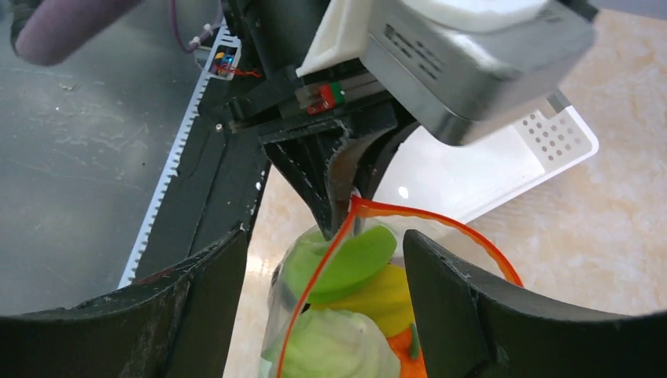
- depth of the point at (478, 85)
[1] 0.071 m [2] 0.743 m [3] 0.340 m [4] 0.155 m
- 1
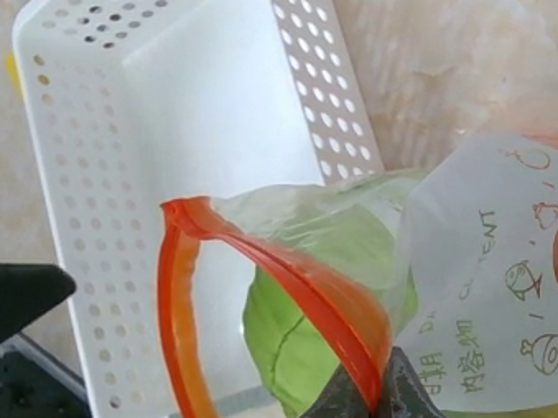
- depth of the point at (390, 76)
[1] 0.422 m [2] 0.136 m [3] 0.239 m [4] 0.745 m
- 1
